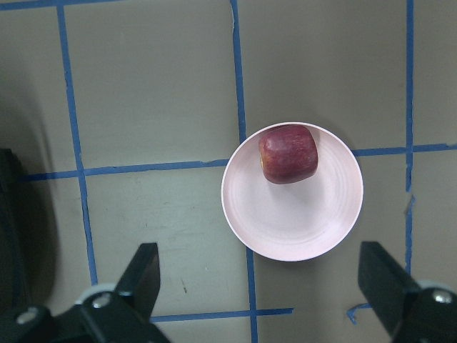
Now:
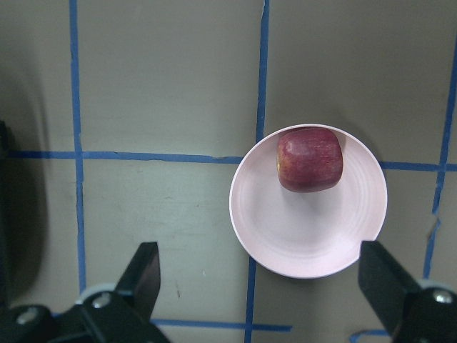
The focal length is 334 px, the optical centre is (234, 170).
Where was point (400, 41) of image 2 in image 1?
[357, 40]
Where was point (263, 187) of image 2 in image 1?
[251, 184]
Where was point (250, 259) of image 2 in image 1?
[247, 250]
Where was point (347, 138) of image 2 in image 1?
[320, 131]
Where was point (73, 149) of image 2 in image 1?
[75, 168]
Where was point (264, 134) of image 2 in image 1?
[246, 136]
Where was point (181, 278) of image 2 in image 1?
[185, 275]
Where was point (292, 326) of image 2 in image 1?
[293, 308]
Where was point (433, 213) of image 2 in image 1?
[407, 191]
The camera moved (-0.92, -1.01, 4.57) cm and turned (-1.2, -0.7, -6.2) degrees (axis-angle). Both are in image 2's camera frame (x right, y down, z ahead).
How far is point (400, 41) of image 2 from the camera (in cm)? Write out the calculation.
Match in image 1: (357, 40)
Lens distortion: small
Corrected for the turn = (357, 40) rotated by (1.2, 0.7, 6.2) degrees = (377, 46)
Parallax in x = 377 - 400 = -23 px
Pixels from centre = 377 - 234 = 143 px
Depth = (focal length * move right - pixels from centre * move ahead) / parallax = (334 * (-0.92) - 143 * 4.57) / (-23) = (-307.28 - 653.51) / (-23) = -960.79 / (-23) = 41.8 cm
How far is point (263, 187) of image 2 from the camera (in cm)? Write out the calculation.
Match in image 1: (251, 184)
Lens distortion: small
Corrected for the turn = (251, 184) rotated by (1.2, 0.7, 6.2) degrees = (254, 179)
Parallax in x = 254 - 263 = -9 px, too small to triangulate
Estimated depth ~ 43.9 cm
